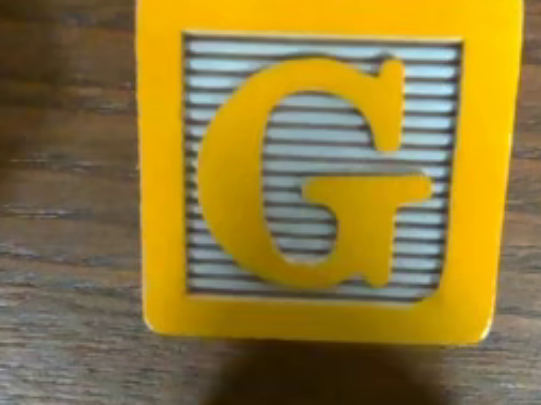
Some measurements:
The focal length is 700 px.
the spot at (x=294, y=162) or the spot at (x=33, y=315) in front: spot at (x=294, y=162)
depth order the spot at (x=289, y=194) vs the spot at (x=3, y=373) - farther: spot at (x=3, y=373)
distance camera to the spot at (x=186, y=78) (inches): 2.5
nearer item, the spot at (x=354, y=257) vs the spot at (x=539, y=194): spot at (x=354, y=257)
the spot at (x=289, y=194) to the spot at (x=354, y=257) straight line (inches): 0.3
